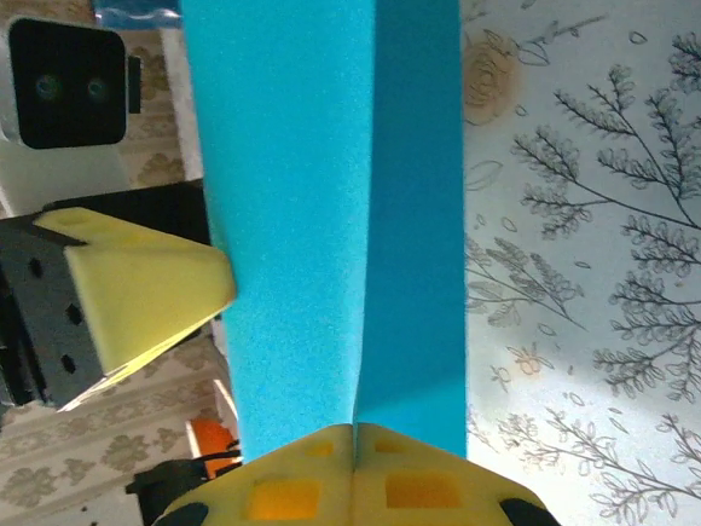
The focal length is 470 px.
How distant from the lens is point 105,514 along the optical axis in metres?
0.408

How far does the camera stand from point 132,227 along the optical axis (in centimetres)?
13.7

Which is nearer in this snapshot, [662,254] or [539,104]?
[662,254]

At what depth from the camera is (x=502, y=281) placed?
0.169 meters

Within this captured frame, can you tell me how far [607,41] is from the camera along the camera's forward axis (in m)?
0.120

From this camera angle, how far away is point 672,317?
4.71 inches

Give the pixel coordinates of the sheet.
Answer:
(320, 184)

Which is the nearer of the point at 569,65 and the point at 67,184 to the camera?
the point at 569,65

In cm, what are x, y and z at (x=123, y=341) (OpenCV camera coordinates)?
(-5.8, 2.0, 12.0)

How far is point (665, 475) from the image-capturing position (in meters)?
0.130

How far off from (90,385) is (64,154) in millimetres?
93

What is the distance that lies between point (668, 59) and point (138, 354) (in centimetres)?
14.7

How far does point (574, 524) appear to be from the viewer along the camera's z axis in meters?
0.162

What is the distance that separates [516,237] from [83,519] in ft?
1.441

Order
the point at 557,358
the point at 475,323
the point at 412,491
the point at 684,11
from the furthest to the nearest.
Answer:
the point at 475,323
the point at 557,358
the point at 684,11
the point at 412,491

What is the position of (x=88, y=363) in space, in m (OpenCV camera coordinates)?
(-0.069, 0.027, 0.123)

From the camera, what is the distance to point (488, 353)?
0.183 m

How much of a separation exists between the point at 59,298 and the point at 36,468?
72.7 cm
